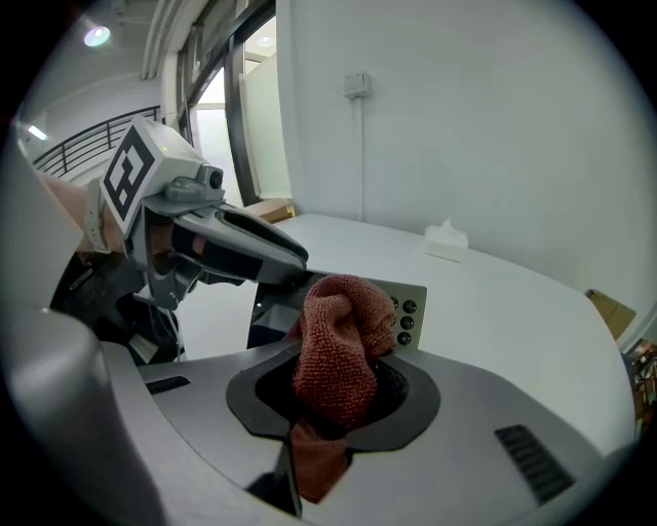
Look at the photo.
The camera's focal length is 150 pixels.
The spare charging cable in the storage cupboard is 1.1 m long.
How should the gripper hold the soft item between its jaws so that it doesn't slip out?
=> Pinch a thick fold firmly.
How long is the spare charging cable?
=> The spare charging cable is 1.1 m long.
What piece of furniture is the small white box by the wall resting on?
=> Table
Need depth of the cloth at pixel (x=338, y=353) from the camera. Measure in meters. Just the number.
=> 0.067
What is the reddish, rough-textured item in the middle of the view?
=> It is a reddish cloth, like a small towel.
